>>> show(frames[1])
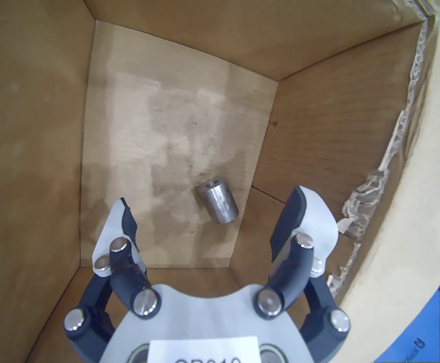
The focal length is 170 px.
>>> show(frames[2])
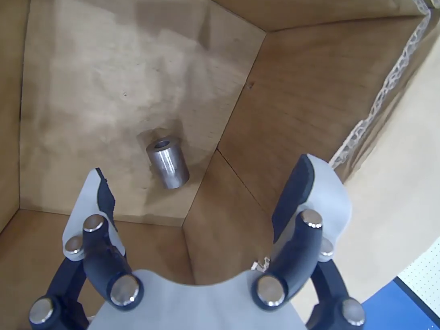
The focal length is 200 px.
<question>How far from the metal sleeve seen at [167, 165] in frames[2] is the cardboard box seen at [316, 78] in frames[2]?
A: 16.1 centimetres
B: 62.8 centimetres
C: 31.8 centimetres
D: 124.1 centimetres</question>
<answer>A</answer>
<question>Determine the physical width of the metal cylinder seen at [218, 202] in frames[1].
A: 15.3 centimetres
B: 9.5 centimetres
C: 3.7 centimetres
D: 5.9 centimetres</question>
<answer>C</answer>
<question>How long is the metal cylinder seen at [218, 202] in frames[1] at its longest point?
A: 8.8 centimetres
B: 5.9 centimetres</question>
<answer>B</answer>
